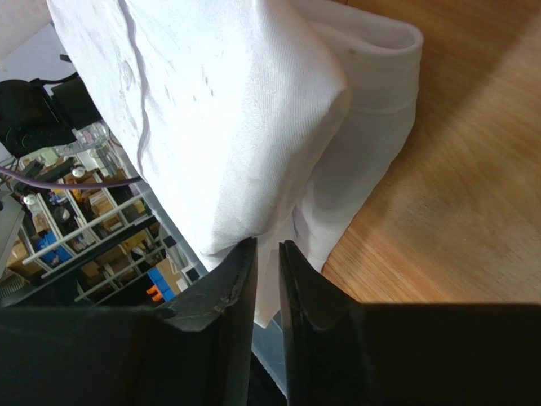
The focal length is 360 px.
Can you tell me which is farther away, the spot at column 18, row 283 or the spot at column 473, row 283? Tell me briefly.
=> I'd go with the spot at column 18, row 283.
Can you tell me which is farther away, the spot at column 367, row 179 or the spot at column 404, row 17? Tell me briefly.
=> I'd go with the spot at column 367, row 179.
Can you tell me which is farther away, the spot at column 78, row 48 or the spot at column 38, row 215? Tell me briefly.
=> I'd go with the spot at column 38, row 215.
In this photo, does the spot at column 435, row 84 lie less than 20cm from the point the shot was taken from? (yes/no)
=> yes
